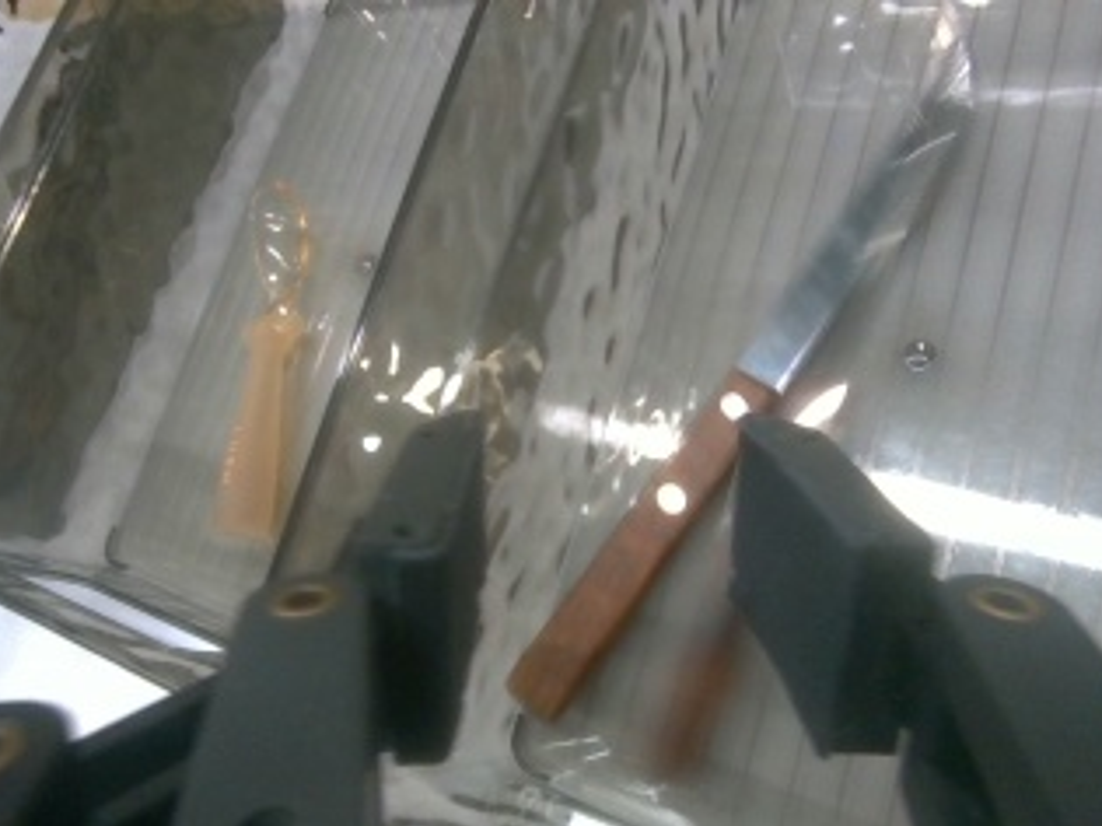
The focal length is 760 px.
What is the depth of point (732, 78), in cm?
23.7
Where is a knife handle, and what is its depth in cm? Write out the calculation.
Position in the image: (578, 635)
Edges: (524, 708), (762, 383)
Apparent span = √((762 - 524)² + (708 - 383)²) = 403 px
Actual span ≈ 10.2 cm
Distance = focal length · actual span / apparent span = 760 · 10.2 / 403 = 19.2 cm
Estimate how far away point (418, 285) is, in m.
0.18
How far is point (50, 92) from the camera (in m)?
0.26
